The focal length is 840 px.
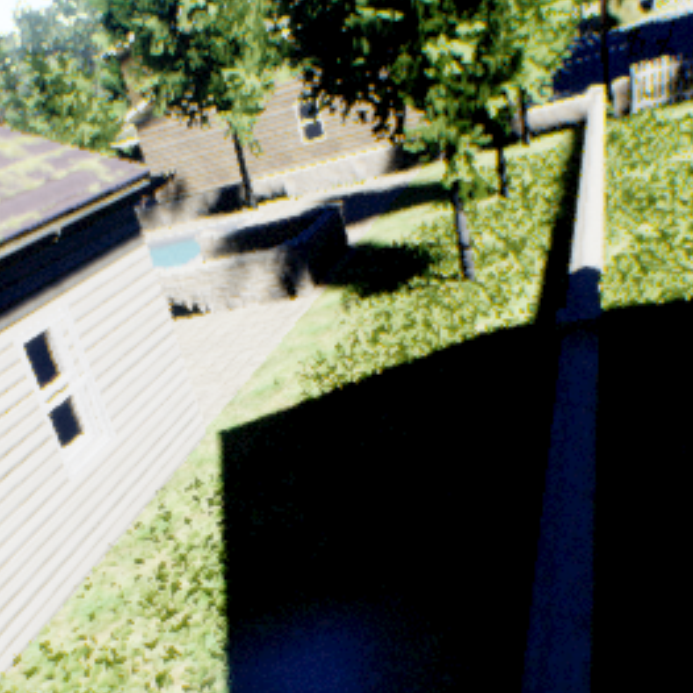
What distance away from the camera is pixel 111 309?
32.1ft

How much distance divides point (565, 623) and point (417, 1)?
10.8 m

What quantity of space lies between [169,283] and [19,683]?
1206 centimetres

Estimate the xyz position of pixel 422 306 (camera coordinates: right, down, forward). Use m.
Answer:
(1.18, -0.54, 14.72)

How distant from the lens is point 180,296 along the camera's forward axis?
18.1 meters

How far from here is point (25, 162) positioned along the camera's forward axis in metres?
9.30

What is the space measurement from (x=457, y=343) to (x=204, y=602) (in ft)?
20.4

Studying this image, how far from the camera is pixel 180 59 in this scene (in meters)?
28.7

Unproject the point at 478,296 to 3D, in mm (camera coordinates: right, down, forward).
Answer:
(2059, -689, 14678)

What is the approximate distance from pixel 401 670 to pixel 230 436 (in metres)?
5.74

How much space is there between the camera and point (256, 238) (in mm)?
20673

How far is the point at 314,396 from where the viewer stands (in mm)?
12040

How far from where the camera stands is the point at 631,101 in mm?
30595

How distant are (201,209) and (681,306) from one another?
891 inches

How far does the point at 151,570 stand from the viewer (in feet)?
27.3

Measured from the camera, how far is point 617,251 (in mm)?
15174

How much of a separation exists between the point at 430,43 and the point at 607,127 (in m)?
14.4

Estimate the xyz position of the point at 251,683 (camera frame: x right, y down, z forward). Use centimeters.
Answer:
(-75, 267, 627)
